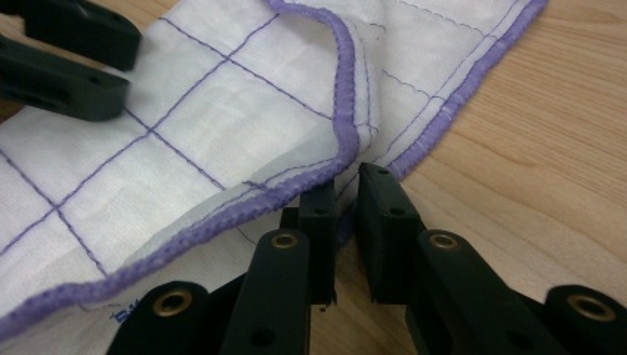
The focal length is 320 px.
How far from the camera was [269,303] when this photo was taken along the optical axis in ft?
0.174

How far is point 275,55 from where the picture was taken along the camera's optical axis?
0.148 m

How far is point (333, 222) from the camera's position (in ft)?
0.241

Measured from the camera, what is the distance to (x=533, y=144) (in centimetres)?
12.0

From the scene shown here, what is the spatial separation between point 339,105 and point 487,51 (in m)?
0.079

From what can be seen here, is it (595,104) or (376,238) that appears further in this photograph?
(595,104)

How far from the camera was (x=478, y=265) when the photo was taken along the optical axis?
0.062 meters

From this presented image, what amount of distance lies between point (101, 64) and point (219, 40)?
0.056 meters

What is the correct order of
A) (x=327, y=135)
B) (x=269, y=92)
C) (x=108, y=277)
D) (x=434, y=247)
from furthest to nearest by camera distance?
(x=269, y=92) > (x=327, y=135) > (x=108, y=277) > (x=434, y=247)

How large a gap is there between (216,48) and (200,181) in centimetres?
8.4

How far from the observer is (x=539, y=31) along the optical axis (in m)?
0.147

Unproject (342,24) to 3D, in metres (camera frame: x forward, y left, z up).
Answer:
(0.139, -0.013, 0.066)

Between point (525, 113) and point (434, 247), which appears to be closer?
point (434, 247)

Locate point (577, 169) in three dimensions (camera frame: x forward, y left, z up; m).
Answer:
(0.113, -0.094, 0.003)

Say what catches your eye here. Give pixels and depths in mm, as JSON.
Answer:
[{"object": "cloth", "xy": [185, 111], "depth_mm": 127}]

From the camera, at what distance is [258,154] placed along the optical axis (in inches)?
4.34

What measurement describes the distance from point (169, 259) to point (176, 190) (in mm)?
23

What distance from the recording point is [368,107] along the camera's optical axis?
0.376 ft
